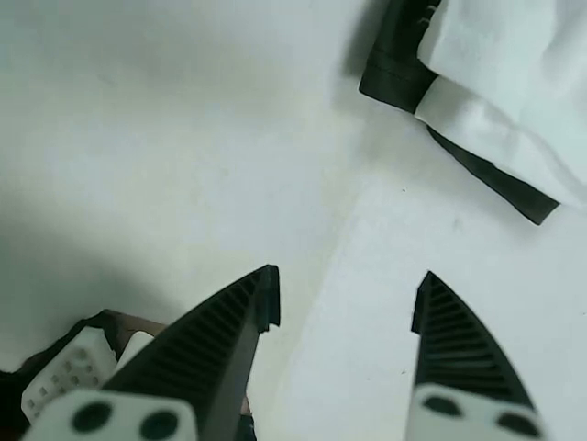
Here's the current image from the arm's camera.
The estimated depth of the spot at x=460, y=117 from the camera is 15.9 cm.
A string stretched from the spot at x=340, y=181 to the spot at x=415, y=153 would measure 3.8 cm.
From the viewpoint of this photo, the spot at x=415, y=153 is 20.0 cm away.
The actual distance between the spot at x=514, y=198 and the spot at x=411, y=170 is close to 5.2 cm.
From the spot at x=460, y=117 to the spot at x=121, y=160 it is 14.9 cm.
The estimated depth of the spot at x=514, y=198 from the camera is 20.4 cm.
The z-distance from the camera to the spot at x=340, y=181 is 20.2 cm.
